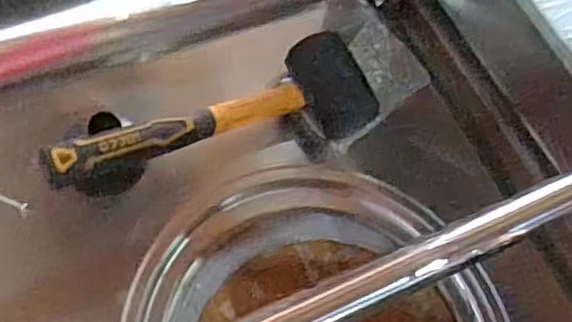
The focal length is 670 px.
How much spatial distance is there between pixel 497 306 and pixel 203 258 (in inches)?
10.95

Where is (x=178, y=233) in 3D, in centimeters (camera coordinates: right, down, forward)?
(-10.0, 6.6, 61.7)

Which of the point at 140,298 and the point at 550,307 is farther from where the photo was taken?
the point at 550,307

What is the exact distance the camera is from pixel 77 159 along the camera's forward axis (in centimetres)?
51.3

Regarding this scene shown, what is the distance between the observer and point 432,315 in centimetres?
65.4

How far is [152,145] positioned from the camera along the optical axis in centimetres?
54.5

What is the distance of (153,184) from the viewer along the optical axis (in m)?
0.632

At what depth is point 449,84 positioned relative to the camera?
0.778m

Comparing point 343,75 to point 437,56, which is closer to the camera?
point 343,75

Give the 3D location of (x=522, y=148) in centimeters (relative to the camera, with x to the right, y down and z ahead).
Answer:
(24.5, -1.4, 72.6)

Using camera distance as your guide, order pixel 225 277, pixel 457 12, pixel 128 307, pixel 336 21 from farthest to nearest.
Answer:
pixel 457 12
pixel 336 21
pixel 225 277
pixel 128 307

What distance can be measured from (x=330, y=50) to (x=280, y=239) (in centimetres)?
18.7

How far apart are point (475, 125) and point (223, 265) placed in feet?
1.078

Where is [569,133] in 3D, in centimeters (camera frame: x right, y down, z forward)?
(29.1, -3.0, 72.3)

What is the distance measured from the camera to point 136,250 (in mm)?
619

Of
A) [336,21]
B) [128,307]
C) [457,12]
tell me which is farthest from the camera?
[457,12]

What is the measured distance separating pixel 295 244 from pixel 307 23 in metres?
0.257

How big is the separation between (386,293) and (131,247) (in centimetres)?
26.6

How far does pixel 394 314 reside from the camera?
0.655 metres

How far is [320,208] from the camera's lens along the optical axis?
2.163 ft

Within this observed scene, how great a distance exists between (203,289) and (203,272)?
15 mm

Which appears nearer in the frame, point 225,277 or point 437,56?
point 225,277

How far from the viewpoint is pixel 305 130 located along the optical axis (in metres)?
0.678
